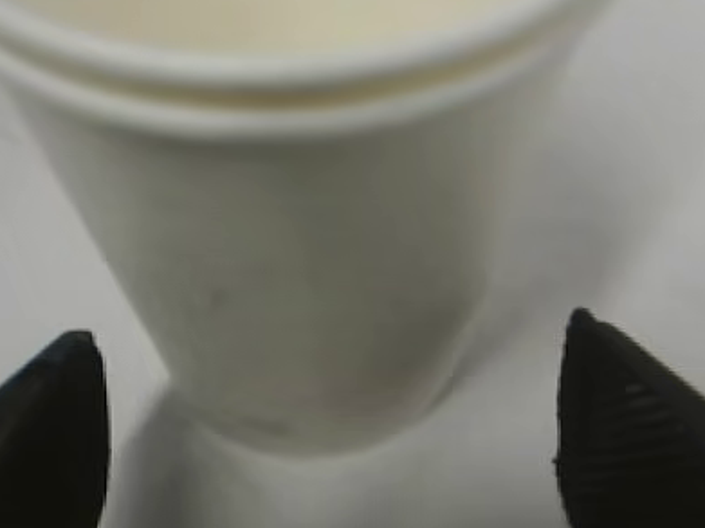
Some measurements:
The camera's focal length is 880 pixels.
The spot at pixel x=523, y=446 appears at a camera distance of 148 millimeters.
Of the spot at pixel x=550, y=334 and the spot at pixel x=640, y=78, the one sitting further away is the spot at pixel x=640, y=78.
The range from the camera to the spot at pixel x=700, y=276 is 165 millimeters.
Of the spot at pixel x=76, y=249 and the spot at pixel x=255, y=516, the more distant from the viewpoint is the spot at pixel x=76, y=249.
